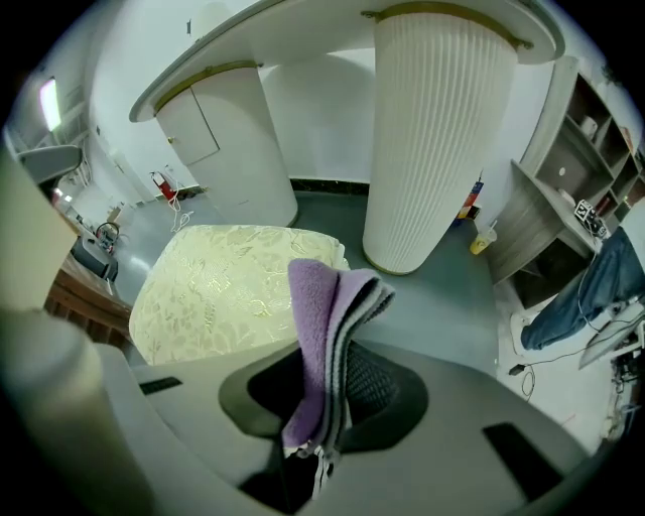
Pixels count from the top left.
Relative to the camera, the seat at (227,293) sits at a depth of 0.145 m.
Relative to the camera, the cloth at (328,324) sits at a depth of 0.090 m.
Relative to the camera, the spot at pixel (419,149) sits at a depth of 0.215 m.
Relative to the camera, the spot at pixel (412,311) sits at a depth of 0.502 m.
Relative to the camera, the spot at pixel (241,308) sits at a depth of 0.134 m.
